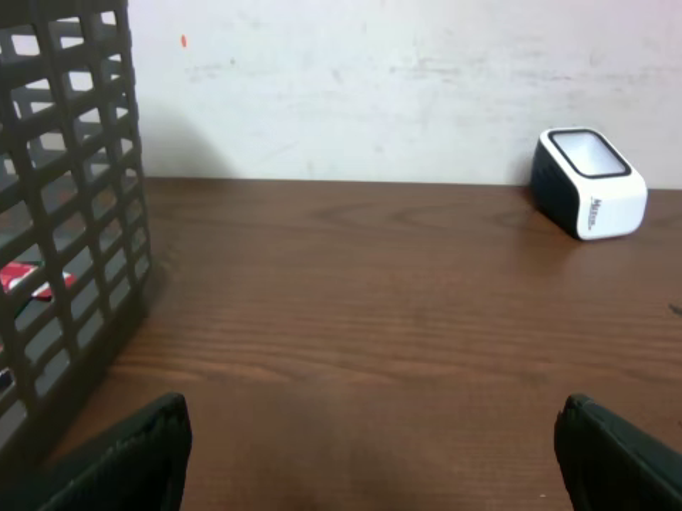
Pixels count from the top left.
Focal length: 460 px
To center on the basket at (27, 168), the arm must translate left.
The gripper's remaining advance to be level with the basket is 125 millimeters.
To line the gripper up with the basket in its own frame, it must move 19 millimeters up.
